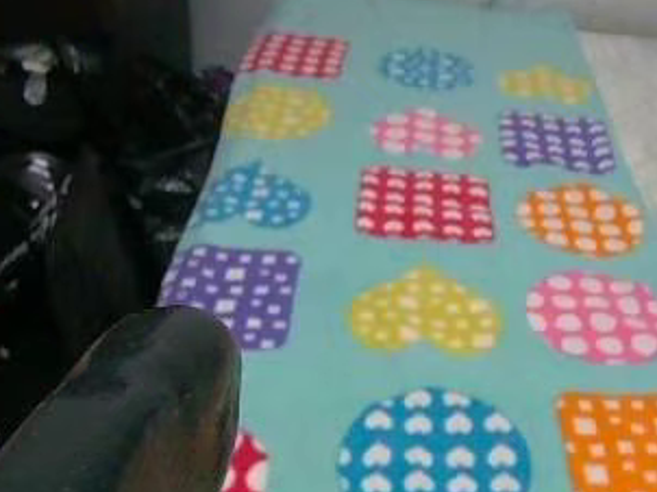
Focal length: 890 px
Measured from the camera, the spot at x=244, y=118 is 98.8 cm away.
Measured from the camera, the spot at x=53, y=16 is 106.1 cm away.
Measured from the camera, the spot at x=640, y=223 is 84.9 cm away.
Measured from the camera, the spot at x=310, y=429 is 60.1 cm away.
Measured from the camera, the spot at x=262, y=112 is 100.5 cm away.
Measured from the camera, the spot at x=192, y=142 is 100.1 cm away.
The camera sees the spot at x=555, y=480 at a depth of 56.4 cm.
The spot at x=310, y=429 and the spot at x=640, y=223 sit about 43.2 cm from each other.
